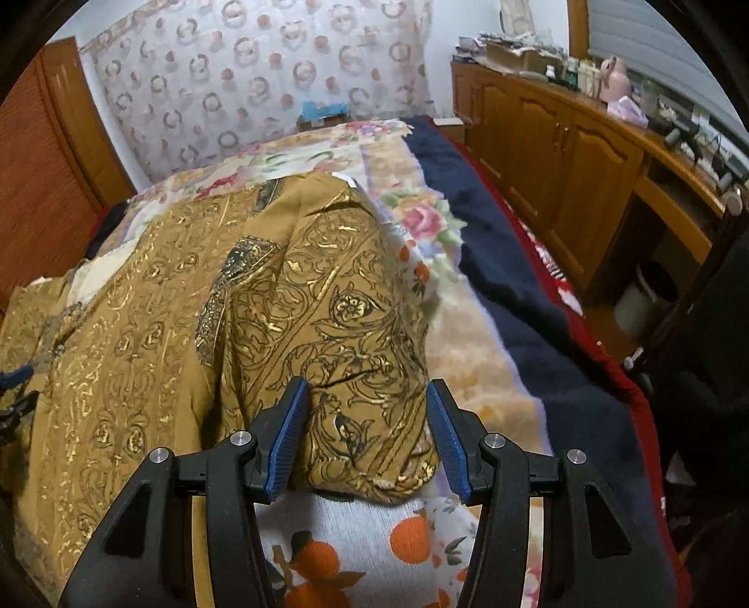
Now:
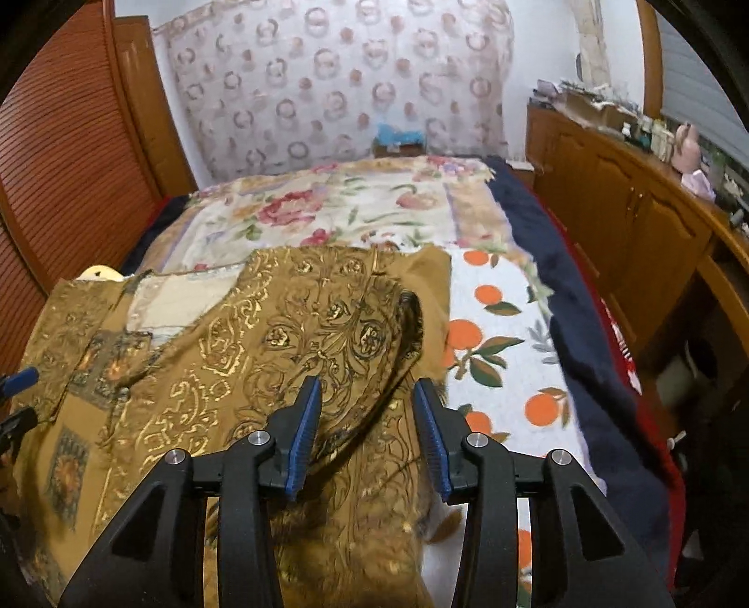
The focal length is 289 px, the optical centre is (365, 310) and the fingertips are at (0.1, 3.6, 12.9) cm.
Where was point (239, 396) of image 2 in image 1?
[124, 318]
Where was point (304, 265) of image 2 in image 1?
[180, 219]
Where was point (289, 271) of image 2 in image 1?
[170, 226]
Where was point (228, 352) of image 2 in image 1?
[123, 293]
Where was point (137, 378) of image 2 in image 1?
[68, 334]
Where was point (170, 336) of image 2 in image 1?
[91, 298]
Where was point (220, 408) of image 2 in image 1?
[113, 332]
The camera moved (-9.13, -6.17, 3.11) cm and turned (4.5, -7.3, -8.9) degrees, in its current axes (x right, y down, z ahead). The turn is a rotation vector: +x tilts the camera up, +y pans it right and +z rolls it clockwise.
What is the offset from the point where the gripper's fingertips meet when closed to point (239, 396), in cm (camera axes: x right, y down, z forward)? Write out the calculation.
Same point in image 1: (124, 318)
Lens distortion: too large to triangulate
Estimated depth: about 16.5 cm
Right of the camera: about -8.0 cm
Down from the camera: about 5.5 cm
From the fingertips = (right, down, depth) - fingertips = (-8.0, 5.5, 16.5) - (0.1, 3.6, 12.9) = (-8.1, 1.9, 3.6) cm
Between the fingers? no
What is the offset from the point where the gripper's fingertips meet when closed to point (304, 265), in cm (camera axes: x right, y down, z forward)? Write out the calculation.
Same point in image 1: (180, 219)
Lens distortion: too large to triangulate
Estimated depth: about 24.2 cm
Right of the camera = (x - centre x) * depth / focal length = (304 - 365) * 24.2 / 289 = -5.1 cm
Down from the camera = (y - centre y) * depth / focal length = (265 - 310) * 24.2 / 289 = -3.8 cm
From the fingertips = (right, down, depth) - fingertips = (-5.1, -3.8, 24.2) - (0.1, 3.6, 12.9) = (-5.2, -7.4, 11.3) cm
Between the fingers? no
